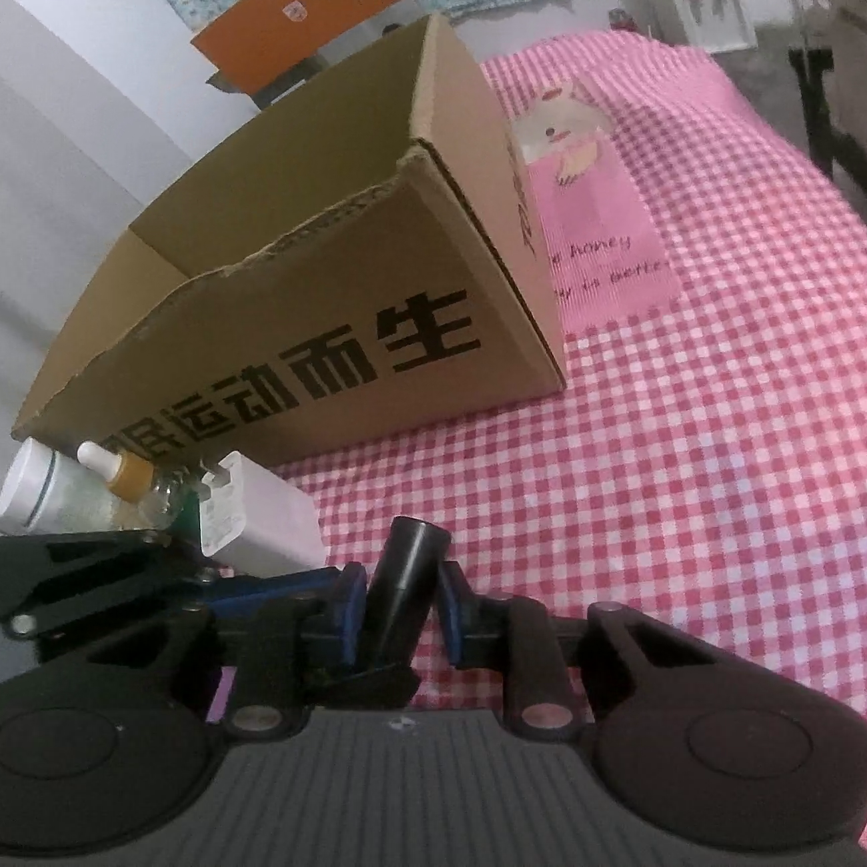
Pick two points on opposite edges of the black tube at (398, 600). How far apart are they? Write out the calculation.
Actual size ≈ 4.5 cm
Opposite edges: (377, 667), (424, 521)
Size in the image = sqrt((424 - 377)^2 + (667 - 521)^2) = 153 px
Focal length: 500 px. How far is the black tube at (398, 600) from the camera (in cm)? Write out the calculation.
Depth = focal length * actual size / size in the image = 500 * 4.5 / 153 = 14.7 cm
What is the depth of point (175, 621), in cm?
8.2
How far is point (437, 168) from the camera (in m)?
0.108
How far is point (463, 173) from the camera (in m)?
0.120
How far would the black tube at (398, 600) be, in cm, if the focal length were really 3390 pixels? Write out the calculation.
Depth = focal length * actual size / size in the image = 3390 * 4.5 / 153 = 99.7 cm
